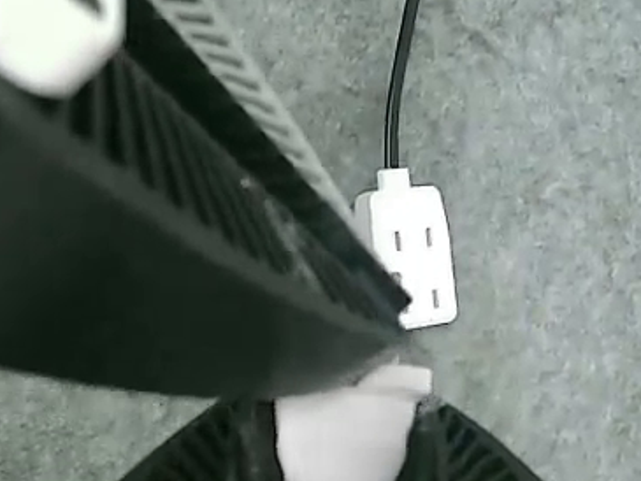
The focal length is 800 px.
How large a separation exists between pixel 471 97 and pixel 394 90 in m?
0.036

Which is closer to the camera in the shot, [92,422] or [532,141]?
[92,422]

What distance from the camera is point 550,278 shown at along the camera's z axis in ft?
1.109

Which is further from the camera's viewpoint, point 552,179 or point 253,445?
point 552,179

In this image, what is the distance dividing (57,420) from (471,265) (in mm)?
167

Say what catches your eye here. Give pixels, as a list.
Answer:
- free socket [410, 251]

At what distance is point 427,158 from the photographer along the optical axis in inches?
12.58

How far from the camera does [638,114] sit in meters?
0.355

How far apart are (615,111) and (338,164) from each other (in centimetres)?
13.5

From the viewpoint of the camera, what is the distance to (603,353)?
0.346 meters

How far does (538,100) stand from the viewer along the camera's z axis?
337 millimetres

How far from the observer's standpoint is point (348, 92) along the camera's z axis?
0.309 metres

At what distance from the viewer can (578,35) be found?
344 millimetres

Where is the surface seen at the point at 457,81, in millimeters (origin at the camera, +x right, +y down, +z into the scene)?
(56, -65, 324)

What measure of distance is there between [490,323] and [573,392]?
2.03 inches

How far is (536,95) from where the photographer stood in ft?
1.104

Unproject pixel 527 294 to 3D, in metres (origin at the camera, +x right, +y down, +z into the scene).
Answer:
(0.088, 0.023, 0.334)

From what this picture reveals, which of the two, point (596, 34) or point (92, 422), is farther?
point (596, 34)
